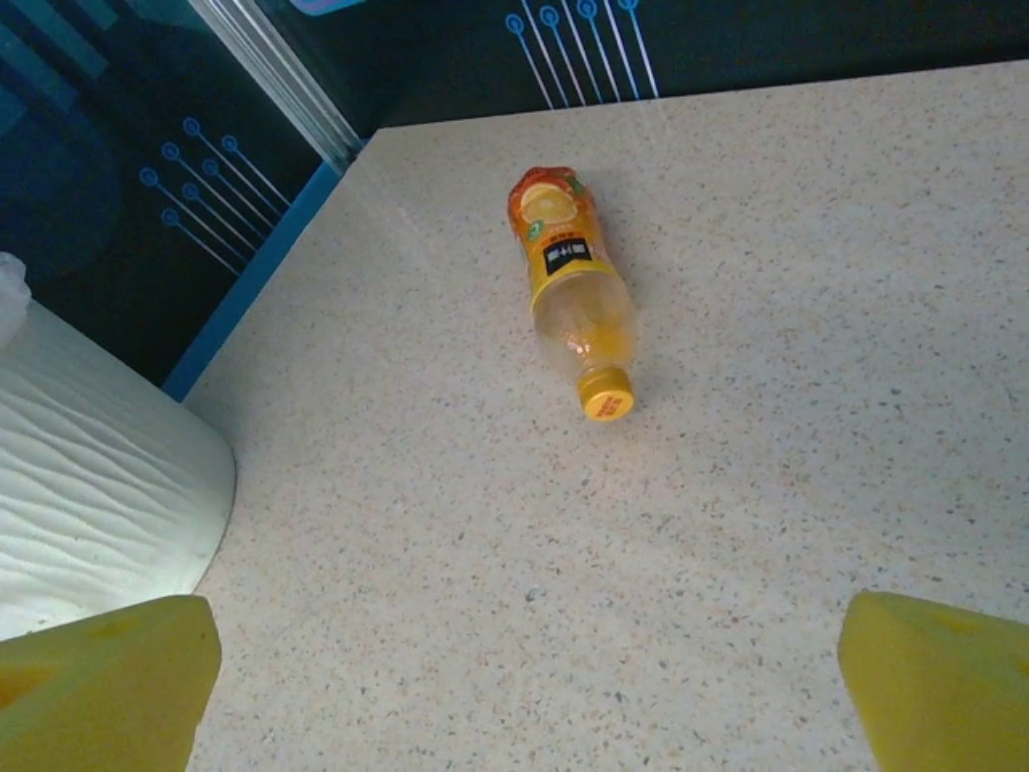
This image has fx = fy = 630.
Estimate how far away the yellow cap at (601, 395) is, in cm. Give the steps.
True span: about 2.8 cm
Edge pixels: (580, 401), (630, 388)
Apparent span = sqrt((630 - 580)^2 + (401 - 388)^2) = 52 px
Depth = focal length * true span / apparent span = 630 * 2.8 / 52 = 33.9 cm
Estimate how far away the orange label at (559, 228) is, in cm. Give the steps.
True span: about 5.5 cm
Edge pixels: (520, 240), (597, 217)
Apparent span = sqrt((597 - 520)^2 + (240 - 217)^2) = 80 px
Depth = focal length * true span / apparent span = 630 * 5.5 / 80 = 43.3 cm
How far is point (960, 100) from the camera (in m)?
0.396
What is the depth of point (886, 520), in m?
0.290
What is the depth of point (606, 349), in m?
0.358
